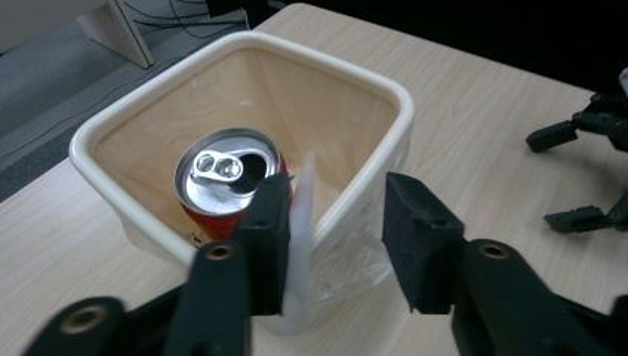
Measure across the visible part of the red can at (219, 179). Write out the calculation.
True size ≈ 5.5 cm
Edges: (188, 214), (262, 133)
Apparent size = sqrt((262 - 188)^2 + (214 - 133)^2) = 110 px
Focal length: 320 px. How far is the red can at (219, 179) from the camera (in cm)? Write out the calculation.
Distance = focal length * true size / apparent size = 320 * 5.5 / 110 = 16.0 cm
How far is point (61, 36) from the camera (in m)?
1.84
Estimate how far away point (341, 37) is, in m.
0.50
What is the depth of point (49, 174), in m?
0.37
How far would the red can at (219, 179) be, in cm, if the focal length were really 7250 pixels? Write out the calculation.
Distance = focal length * true size / apparent size = 7250 * 5.5 / 110 = 362.5 cm
